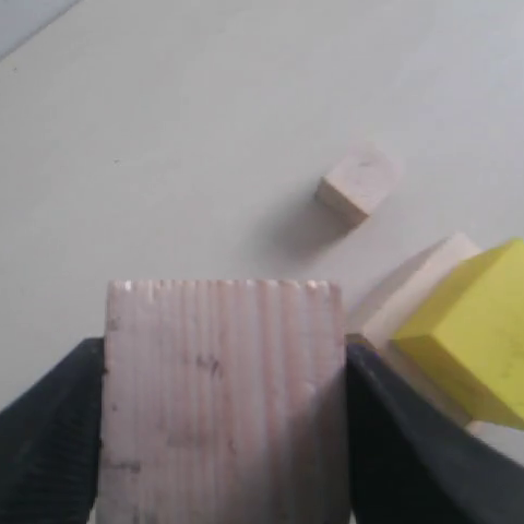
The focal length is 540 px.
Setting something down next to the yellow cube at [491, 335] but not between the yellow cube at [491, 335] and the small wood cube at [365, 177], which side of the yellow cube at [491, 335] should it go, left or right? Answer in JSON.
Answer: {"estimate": "right"}
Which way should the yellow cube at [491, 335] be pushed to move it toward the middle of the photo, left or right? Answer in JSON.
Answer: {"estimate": "left"}
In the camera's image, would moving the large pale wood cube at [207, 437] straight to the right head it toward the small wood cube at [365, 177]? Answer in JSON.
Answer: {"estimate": "yes"}
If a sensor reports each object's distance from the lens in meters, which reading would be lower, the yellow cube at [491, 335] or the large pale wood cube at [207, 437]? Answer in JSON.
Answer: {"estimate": "the large pale wood cube"}
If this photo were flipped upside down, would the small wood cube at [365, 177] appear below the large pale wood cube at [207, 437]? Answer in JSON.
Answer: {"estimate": "yes"}
